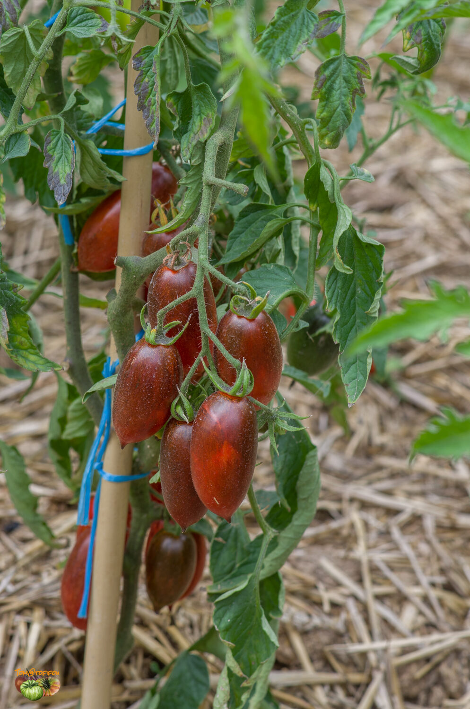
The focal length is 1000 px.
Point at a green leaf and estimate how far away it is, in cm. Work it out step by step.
Pixel: (354, 304)
Opposite edges: (350, 403), (359, 232)
Size in pixels = sqrt((359 - 350)^2 + (403 - 232)^2) = 171 px
Physical size ≈ 9.6 cm
Depth = focal length * physical size / size in pixels = 1000 * 9.6 / 171 = 56.1 cm
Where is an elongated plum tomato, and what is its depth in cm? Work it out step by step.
Pixel: (224, 452)
Opposite edges: (220, 514), (227, 394)
Size in pixels = sqrt((227 - 220)^2 + (514 - 394)^2) = 120 px
Physical size ≈ 6.1 cm
Depth = focal length * physical size / size in pixels = 1000 * 6.1 / 120 = 50.8 cm
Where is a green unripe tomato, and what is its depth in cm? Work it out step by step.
Pixel: (312, 344)
Opposite edges: (309, 375), (317, 305)
Size in pixels = sqrt((317 - 309)^2 + (375 - 305)^2) = 70 px
Physical size ≈ 5.0 cm
Depth = focal length * physical size / size in pixels = 1000 * 5.0 / 70 = 71.4 cm
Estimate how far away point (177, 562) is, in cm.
68.6
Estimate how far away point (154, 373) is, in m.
0.515
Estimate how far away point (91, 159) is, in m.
0.585
